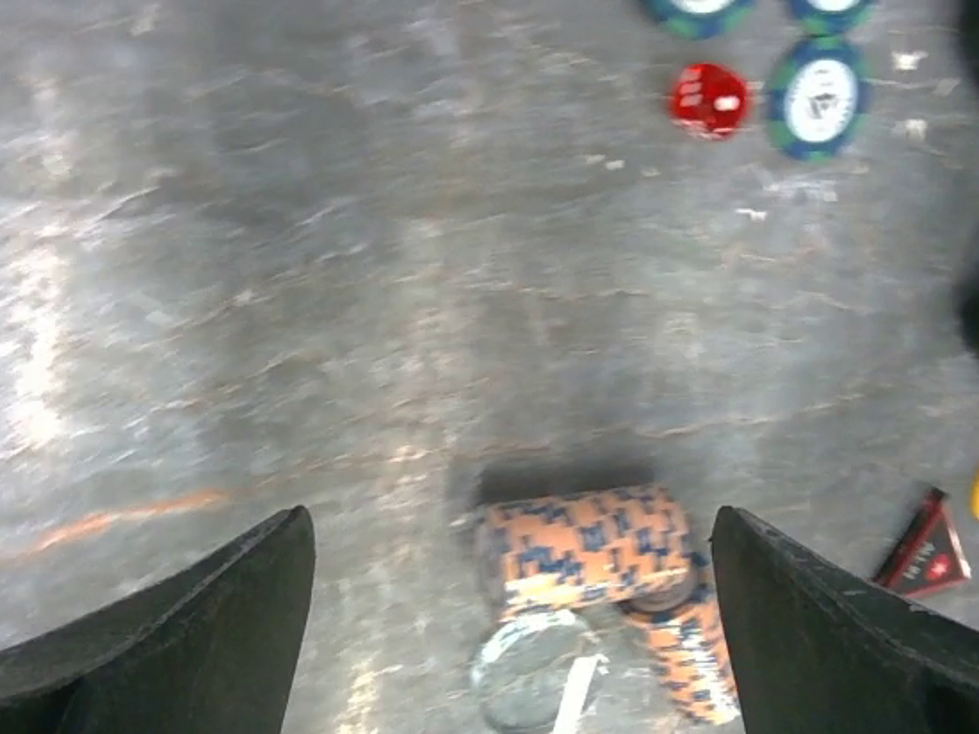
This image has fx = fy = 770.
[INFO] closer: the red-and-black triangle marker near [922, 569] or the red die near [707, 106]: the red die
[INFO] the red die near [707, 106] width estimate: 2.3 cm
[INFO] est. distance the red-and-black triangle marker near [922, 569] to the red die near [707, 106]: 26.1 cm
